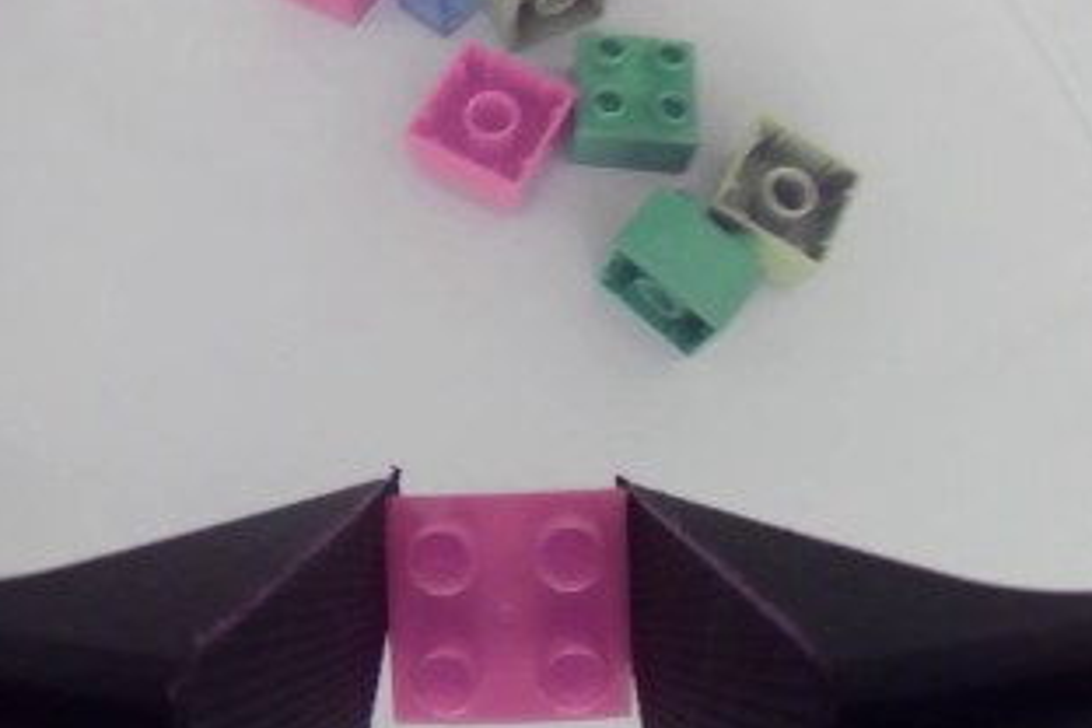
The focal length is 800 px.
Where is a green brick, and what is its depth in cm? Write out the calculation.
Pixel: (638, 71)
Edges: (581, 98), (696, 105)
Apparent size = √((696 − 581)² + (105 − 98)²) = 115 px
Real size ≈ 2.9 cm
Distance = focal length × real size / apparent size = 800 × 2.9 / 115 = 20.2 cm
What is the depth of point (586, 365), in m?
0.197
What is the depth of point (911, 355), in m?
0.200
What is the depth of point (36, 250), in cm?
20.1
